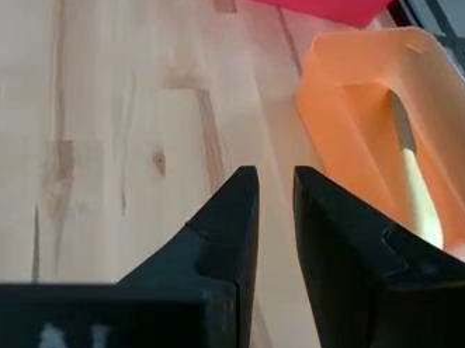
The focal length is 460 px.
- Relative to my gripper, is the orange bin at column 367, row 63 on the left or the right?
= right
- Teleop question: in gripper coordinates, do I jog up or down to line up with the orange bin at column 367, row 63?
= down
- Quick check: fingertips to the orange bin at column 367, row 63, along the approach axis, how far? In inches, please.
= 12.4
